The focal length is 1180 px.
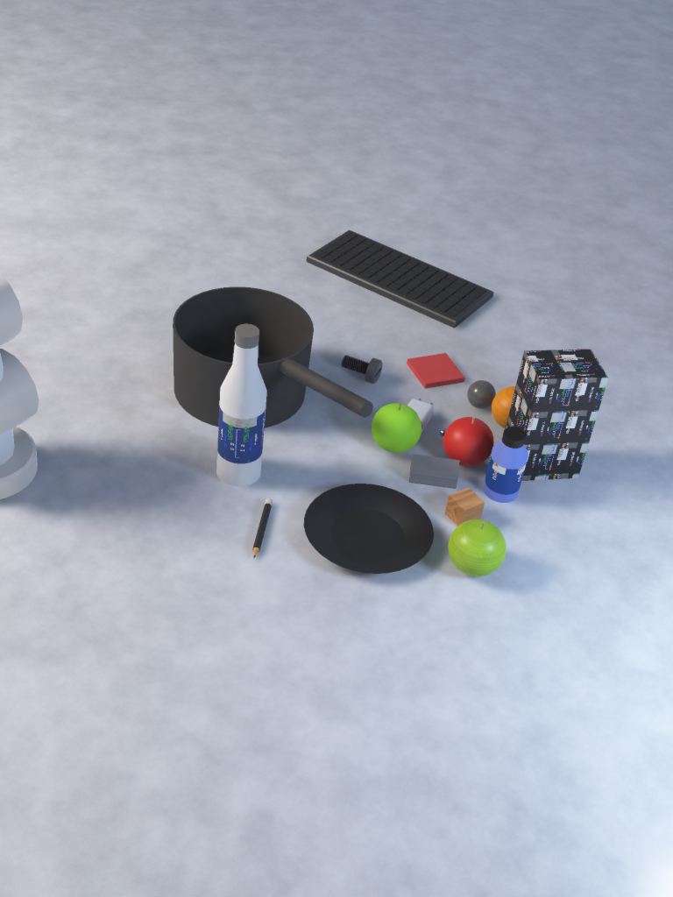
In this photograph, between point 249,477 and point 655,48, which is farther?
point 655,48

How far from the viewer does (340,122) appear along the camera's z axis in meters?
2.515

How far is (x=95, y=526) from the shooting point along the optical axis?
149.7 centimetres

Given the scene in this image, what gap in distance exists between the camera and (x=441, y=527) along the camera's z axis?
1.560 m

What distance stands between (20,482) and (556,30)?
2.175 m

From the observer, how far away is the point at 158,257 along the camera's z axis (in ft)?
6.611

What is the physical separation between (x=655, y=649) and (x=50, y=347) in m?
0.976

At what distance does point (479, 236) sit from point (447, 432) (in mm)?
664

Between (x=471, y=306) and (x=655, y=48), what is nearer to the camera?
(x=471, y=306)

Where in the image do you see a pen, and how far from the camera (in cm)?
(262, 526), 151.4 cm

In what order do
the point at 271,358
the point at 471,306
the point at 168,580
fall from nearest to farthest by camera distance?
the point at 168,580, the point at 271,358, the point at 471,306

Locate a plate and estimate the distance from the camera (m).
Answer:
(368, 528), 1.539 m

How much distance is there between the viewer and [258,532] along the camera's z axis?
1506 mm

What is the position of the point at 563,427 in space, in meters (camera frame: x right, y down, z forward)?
(0.308, -0.028, 1.599)

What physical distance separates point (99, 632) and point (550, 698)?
52.5 centimetres

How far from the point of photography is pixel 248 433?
152.7 cm

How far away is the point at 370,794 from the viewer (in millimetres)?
1232

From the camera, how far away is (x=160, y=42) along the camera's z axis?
2.759 m

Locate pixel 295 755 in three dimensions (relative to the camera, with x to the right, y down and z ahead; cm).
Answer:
(-4.3, 32.8, 126.0)
